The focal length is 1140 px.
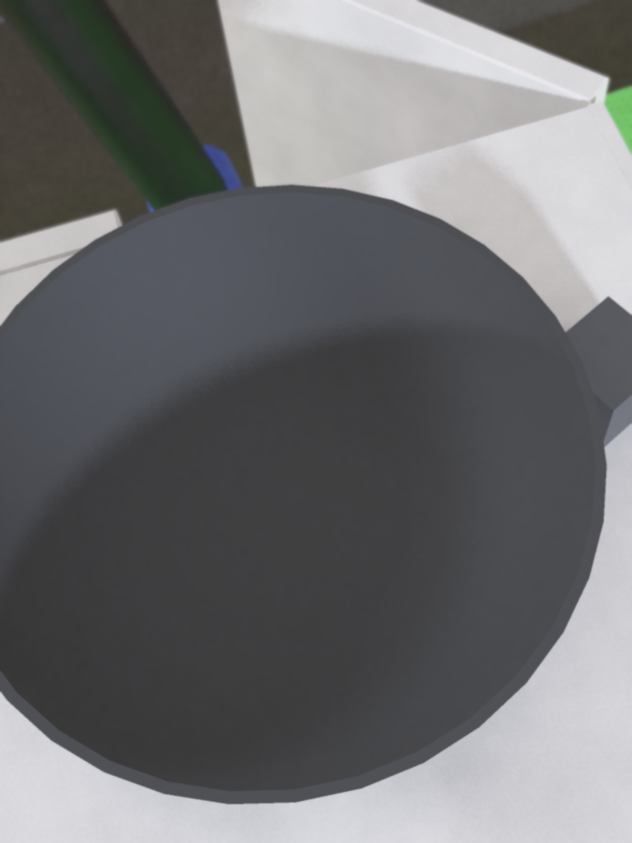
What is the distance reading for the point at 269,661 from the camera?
332 mm

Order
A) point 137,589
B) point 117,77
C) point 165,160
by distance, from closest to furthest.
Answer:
point 137,589, point 117,77, point 165,160

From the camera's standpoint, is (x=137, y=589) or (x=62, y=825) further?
(x=137, y=589)

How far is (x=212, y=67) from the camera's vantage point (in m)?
1.334

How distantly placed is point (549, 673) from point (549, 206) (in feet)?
0.542

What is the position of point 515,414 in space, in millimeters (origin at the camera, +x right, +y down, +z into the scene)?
(59, -2, 336)

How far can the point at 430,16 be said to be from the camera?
0.445 meters

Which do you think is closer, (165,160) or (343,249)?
(343,249)

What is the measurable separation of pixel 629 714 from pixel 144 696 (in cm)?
13.6

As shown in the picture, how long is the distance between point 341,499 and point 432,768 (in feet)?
0.276

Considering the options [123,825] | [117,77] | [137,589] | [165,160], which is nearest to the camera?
[123,825]

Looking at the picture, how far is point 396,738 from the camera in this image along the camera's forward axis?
28.8 cm

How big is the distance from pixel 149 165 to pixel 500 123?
48.2 cm

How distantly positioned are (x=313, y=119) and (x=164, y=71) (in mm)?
841

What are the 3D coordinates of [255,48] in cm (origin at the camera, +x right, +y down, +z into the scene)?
(-2.7, -16.8, 51.4)

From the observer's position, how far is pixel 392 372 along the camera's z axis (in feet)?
1.193

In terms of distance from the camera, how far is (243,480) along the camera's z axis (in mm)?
359

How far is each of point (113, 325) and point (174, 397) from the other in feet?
0.100

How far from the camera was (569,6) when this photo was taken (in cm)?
144.7

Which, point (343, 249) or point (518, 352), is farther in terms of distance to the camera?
point (343, 249)

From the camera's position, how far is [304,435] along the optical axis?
364 millimetres

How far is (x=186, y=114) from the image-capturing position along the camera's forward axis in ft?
4.542

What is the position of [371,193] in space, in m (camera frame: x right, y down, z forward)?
(0.020, -0.082, 0.410)
